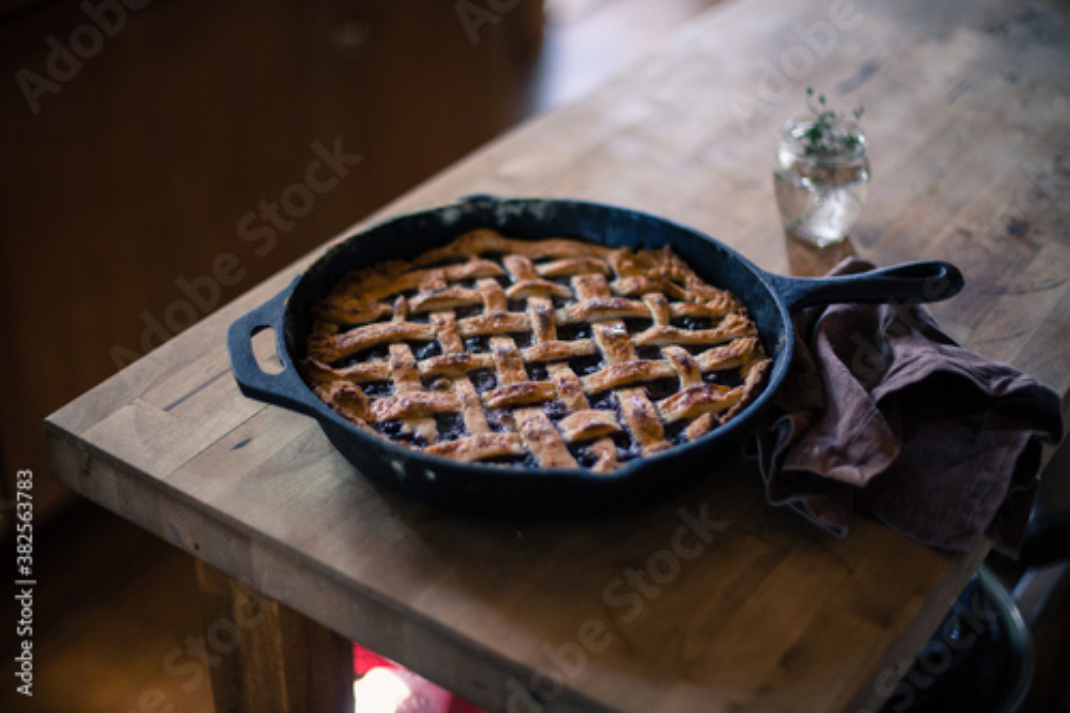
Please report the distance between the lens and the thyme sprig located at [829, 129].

~120.0 centimetres

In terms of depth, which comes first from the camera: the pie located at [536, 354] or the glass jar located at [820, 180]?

The pie

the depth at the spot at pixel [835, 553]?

~96.8 centimetres

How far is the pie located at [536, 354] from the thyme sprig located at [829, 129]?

~30.1 centimetres

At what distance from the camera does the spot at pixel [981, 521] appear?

~96.1 centimetres

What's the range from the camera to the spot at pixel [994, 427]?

~99.7 centimetres

